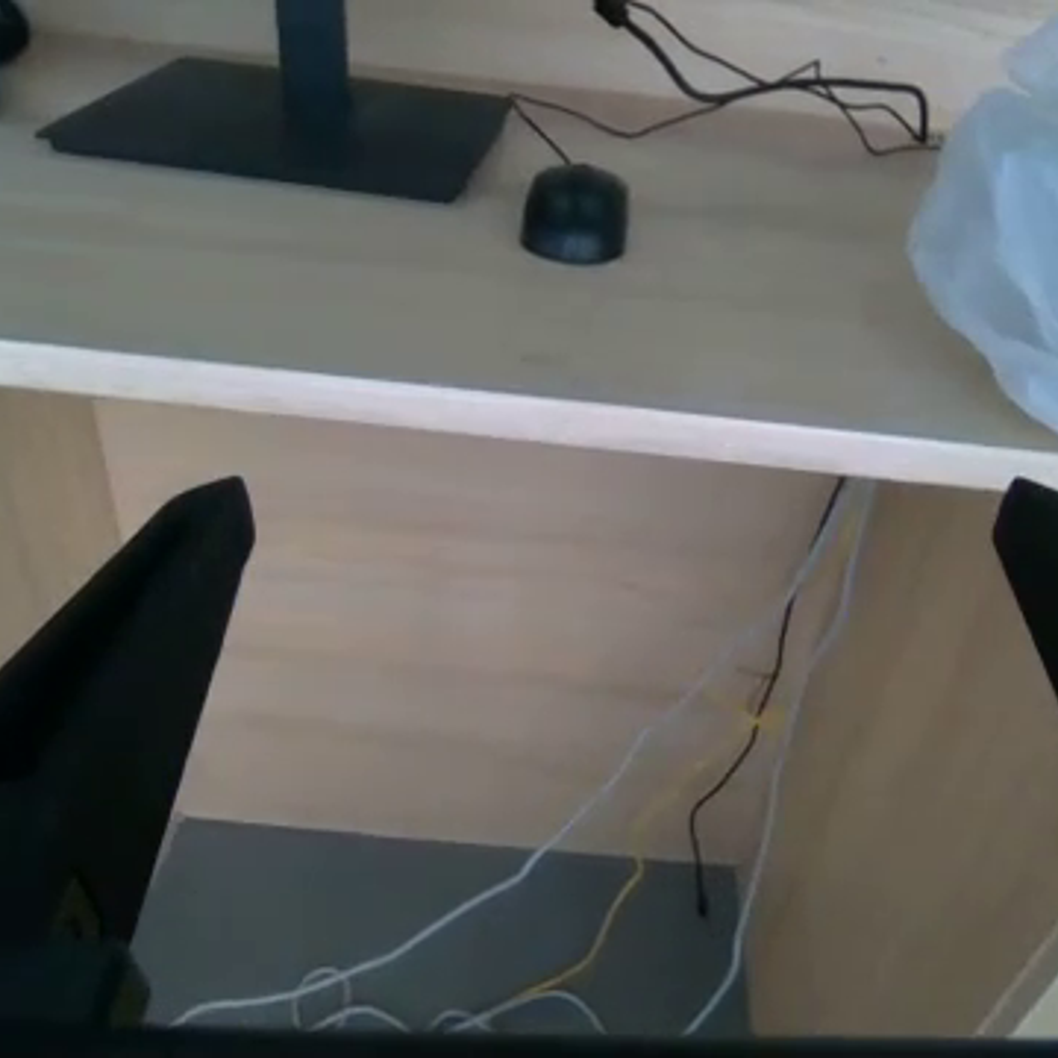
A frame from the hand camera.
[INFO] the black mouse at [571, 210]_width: 0.046 meters.
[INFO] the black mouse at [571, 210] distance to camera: 0.421 meters.
